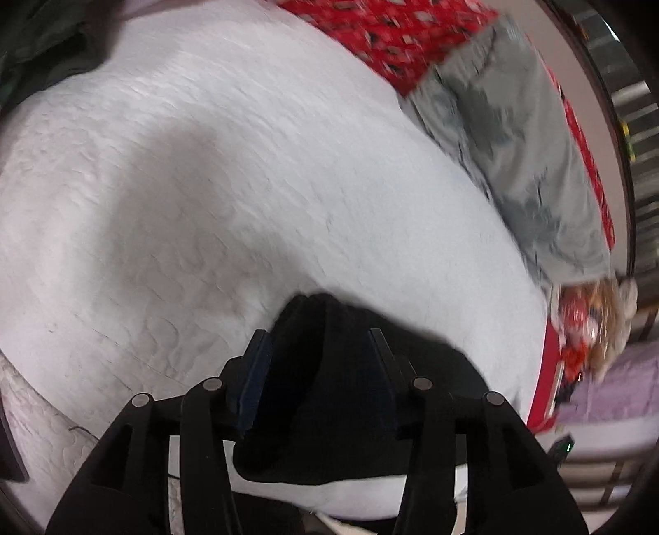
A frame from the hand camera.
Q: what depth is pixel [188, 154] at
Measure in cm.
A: 15.3 cm
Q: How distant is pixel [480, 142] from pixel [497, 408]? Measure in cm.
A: 43.7 cm
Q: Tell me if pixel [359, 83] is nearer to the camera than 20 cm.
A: no
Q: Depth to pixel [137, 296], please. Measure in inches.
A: 4.9 in
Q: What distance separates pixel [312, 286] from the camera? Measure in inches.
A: 7.1 in
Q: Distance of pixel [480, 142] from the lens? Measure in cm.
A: 32.8 cm
